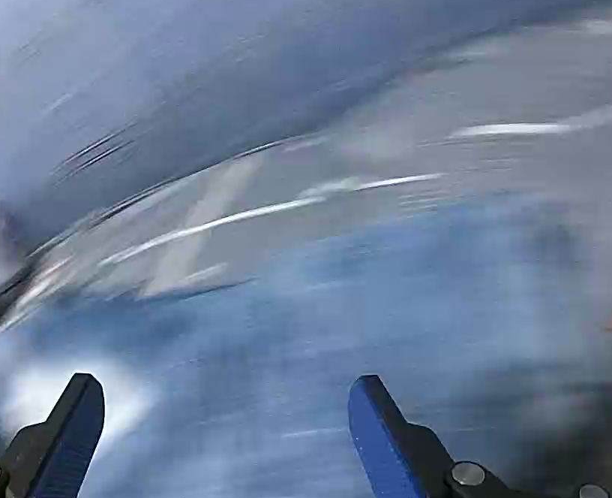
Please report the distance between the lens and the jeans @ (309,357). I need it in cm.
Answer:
25.1 centimetres
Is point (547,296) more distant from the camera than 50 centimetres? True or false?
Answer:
False
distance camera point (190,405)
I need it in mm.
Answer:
265 millimetres
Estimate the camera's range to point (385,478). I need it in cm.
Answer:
8.9 centimetres
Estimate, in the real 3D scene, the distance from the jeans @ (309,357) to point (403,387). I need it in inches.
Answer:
2.3 inches
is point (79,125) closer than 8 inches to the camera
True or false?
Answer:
False
